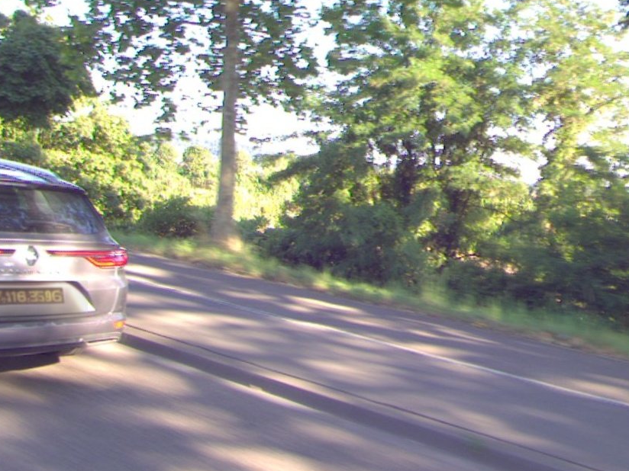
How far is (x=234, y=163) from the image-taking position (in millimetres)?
12480

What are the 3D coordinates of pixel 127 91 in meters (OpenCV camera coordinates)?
(-3.62, -2.77, 16.10)

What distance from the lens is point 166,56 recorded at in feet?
53.3

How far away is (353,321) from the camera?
820 cm

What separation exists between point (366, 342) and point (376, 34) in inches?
177

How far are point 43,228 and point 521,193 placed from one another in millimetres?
30327

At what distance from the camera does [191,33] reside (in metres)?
15.2

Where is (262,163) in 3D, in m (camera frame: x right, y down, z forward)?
(-1.95, -2.77, 31.15)

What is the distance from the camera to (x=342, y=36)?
402 inches

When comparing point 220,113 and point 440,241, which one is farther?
point 440,241

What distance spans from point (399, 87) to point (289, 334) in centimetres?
2358

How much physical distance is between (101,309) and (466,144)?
2784cm

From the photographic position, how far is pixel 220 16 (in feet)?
44.2

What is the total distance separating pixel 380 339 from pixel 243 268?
4.15 meters

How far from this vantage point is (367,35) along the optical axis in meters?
9.82

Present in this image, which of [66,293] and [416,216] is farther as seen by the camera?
[416,216]

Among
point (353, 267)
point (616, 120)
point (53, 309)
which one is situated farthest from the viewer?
point (353, 267)

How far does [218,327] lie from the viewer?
7.57m

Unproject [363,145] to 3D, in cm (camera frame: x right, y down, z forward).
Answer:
(186, -325, 2840)

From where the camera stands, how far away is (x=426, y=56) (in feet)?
92.4

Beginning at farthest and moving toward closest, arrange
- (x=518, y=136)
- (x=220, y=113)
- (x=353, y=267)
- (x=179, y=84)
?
1. (x=518, y=136)
2. (x=353, y=267)
3. (x=179, y=84)
4. (x=220, y=113)

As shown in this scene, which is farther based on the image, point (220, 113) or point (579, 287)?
point (579, 287)

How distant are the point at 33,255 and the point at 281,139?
28298mm
